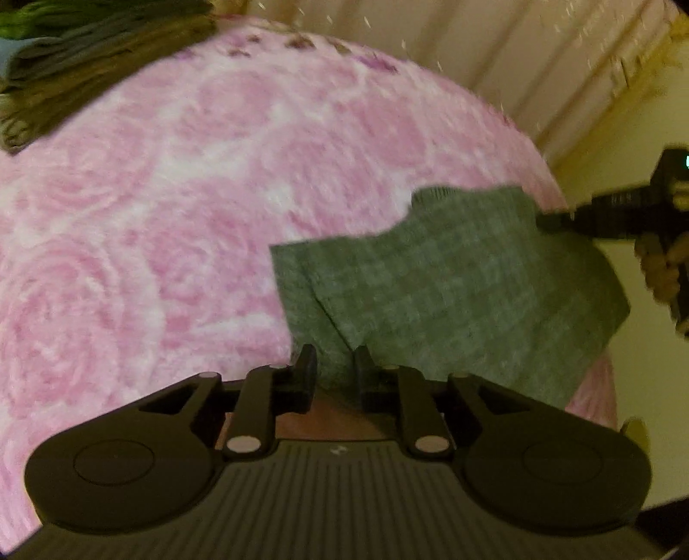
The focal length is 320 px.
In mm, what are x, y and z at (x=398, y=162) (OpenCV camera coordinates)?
(53, -101, 275)

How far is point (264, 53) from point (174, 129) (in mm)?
183

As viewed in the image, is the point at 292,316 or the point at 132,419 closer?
the point at 132,419

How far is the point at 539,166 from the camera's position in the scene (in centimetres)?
39.1

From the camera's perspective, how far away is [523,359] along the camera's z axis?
188mm

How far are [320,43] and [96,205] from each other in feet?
1.230

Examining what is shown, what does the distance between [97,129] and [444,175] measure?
326 millimetres

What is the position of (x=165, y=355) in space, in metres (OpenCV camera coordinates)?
(-0.094, 0.043, 0.151)

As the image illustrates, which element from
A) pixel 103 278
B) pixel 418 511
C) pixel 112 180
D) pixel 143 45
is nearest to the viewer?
pixel 418 511

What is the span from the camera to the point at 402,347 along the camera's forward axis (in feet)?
0.569

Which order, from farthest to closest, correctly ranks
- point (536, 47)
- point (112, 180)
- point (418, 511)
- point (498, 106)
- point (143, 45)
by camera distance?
point (498, 106) → point (536, 47) → point (143, 45) → point (112, 180) → point (418, 511)

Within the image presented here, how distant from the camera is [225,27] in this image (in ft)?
1.102

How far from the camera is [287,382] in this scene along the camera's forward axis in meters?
0.102

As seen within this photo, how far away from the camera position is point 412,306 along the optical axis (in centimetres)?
18.6

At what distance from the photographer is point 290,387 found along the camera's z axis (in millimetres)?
99

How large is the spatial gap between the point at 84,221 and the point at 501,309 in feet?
0.974

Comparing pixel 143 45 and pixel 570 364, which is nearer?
pixel 570 364

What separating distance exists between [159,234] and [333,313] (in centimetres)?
12.1

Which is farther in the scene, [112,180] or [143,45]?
[143,45]

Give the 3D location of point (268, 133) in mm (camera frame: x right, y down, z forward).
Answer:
(-60, -119, 247)

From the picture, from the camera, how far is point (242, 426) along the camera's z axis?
68 millimetres

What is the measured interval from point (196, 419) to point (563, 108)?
128.7 centimetres

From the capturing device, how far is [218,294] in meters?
0.177
